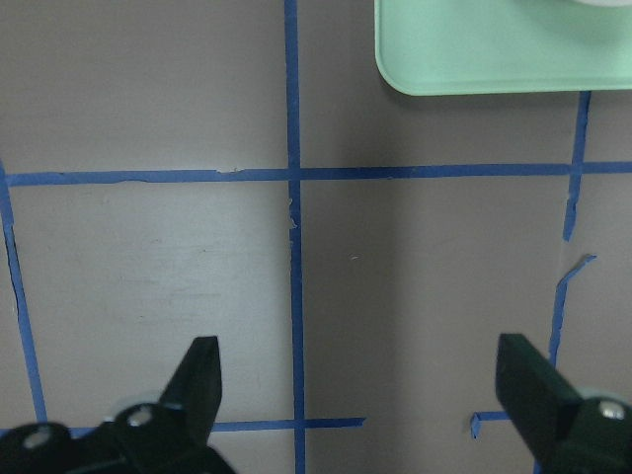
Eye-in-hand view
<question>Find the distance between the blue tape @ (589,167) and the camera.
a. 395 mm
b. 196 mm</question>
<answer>a</answer>
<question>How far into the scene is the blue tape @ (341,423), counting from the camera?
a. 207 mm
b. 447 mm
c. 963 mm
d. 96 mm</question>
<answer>b</answer>
